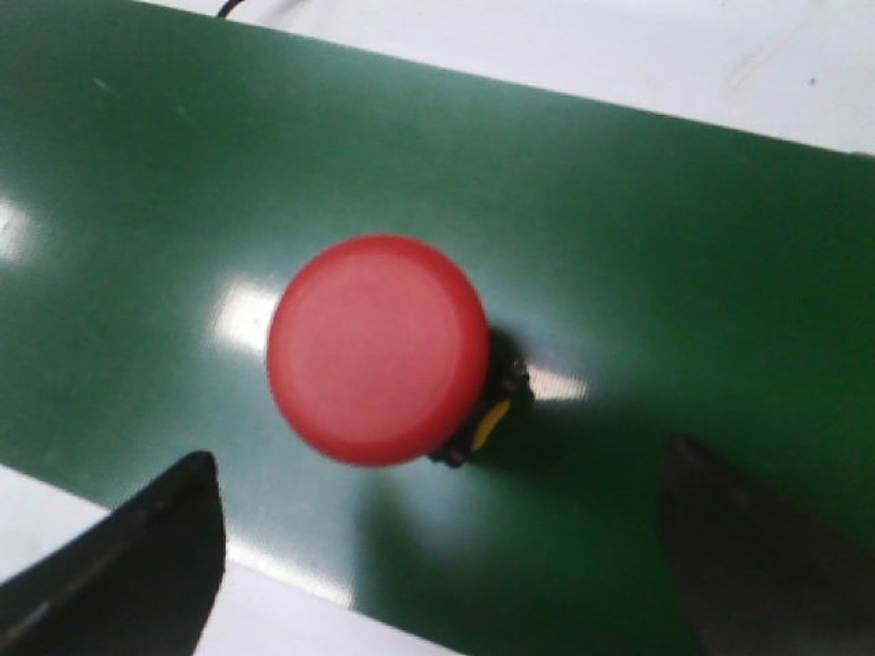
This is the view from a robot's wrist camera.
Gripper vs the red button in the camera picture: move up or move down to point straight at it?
up
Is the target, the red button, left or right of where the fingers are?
left
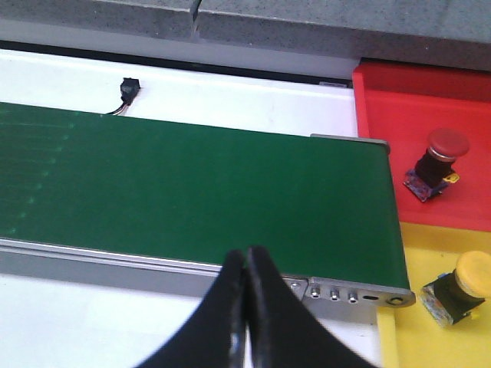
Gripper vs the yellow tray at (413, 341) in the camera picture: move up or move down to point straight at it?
down
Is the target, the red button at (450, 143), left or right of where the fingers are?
right
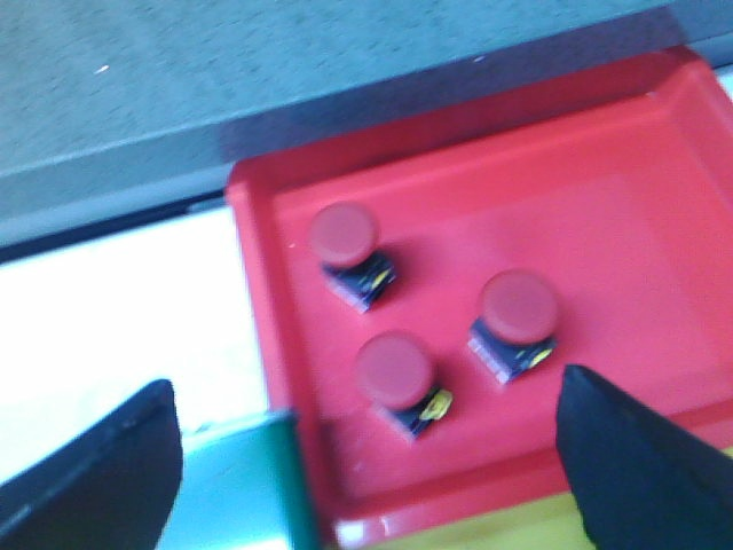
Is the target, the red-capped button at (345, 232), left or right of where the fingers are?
left
